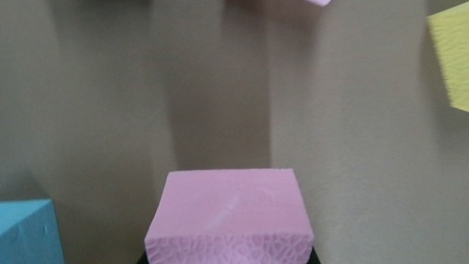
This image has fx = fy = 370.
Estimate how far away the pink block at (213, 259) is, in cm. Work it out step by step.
Physical size ≈ 5.4 cm
Endpoints: (148, 260), (307, 258)
Apparent size = √((307 - 148)² + (260 - 258)²) = 159 px
Depth = focal length · physical size / apparent size = 370 · 5.4 / 159 = 12.6 cm
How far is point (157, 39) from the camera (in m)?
0.240
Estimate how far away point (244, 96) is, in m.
0.246
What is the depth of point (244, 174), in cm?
16.6
